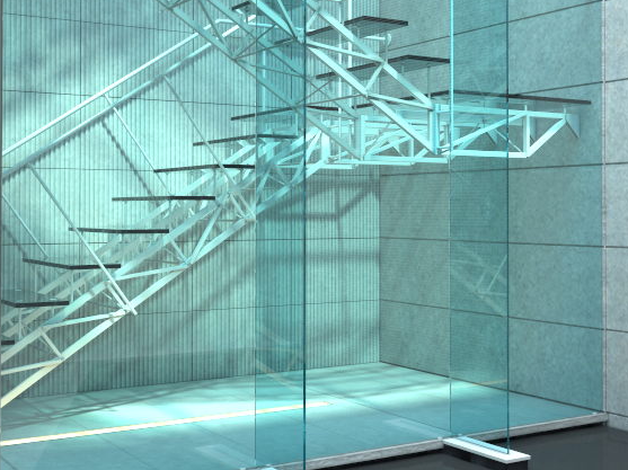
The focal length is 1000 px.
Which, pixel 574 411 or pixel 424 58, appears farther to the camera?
pixel 574 411

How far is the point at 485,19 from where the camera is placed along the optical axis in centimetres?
410

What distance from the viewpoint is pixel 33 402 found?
3469mm

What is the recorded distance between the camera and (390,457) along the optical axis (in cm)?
421

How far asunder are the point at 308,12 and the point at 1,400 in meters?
1.83

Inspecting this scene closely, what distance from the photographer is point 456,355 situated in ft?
14.1

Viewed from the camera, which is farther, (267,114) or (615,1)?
(615,1)

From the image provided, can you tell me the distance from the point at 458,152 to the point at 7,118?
6.11 ft

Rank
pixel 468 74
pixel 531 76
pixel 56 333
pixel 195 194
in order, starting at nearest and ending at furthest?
pixel 56 333 < pixel 195 194 < pixel 468 74 < pixel 531 76

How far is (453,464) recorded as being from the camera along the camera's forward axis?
4.12 m

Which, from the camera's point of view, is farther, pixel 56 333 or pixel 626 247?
pixel 626 247

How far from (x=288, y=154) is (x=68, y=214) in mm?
792

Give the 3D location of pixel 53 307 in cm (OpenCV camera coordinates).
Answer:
(-89, 24, 349)

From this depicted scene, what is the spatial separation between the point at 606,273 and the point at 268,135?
6.52ft

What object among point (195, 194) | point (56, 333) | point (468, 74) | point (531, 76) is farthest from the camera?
point (531, 76)

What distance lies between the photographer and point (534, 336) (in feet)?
15.1

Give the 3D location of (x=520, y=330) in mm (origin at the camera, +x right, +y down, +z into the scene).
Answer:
(946, 439, 4550)

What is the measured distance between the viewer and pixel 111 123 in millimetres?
3576

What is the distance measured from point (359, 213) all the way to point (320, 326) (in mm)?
485

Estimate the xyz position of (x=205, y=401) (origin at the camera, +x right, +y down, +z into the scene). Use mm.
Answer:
(-399, 619, 3783)

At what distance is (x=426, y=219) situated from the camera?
4.27 m

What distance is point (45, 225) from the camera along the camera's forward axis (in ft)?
11.4

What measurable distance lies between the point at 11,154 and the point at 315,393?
1.49 metres
